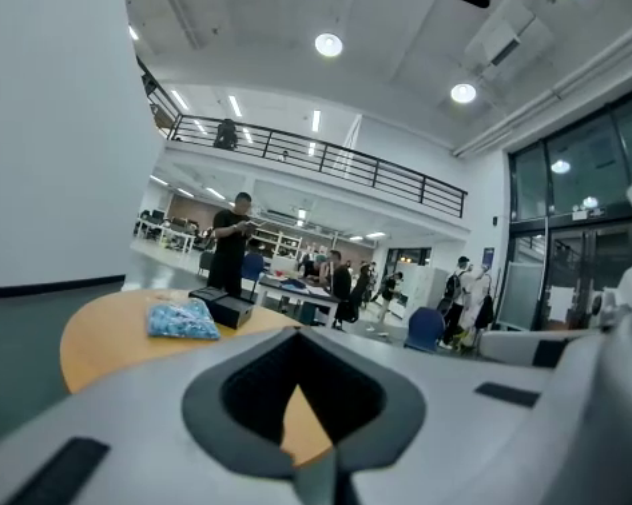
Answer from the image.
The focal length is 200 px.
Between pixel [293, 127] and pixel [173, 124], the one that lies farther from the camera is pixel [293, 127].
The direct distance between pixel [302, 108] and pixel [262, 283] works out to 5.14 m.
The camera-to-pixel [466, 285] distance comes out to 3.37 m.
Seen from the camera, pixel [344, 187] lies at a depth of 4.05 m.
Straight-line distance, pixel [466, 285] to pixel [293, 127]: 6.07 m.
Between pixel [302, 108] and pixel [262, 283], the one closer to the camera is pixel [262, 283].
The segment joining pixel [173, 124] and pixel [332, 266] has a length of 4.74 m.
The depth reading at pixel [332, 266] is 2.73 m.
